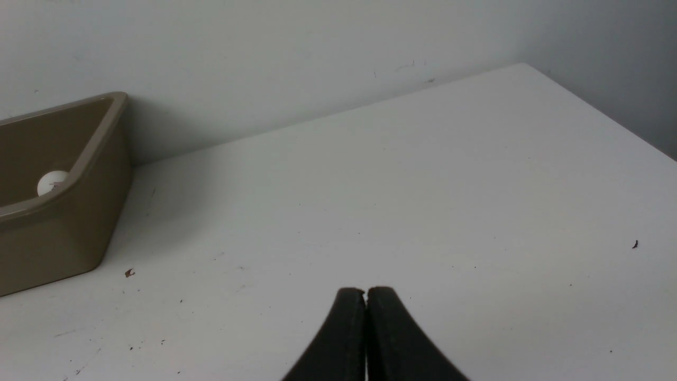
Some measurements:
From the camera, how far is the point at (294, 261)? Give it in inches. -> About 15 inches.
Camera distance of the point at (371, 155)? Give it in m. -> About 0.50 metres.
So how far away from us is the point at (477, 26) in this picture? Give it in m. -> About 0.57 metres.
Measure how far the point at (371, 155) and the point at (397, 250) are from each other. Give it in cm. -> About 15 centimetres.
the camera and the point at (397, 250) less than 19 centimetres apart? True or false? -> False.
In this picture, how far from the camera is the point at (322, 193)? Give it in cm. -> About 46 centimetres.
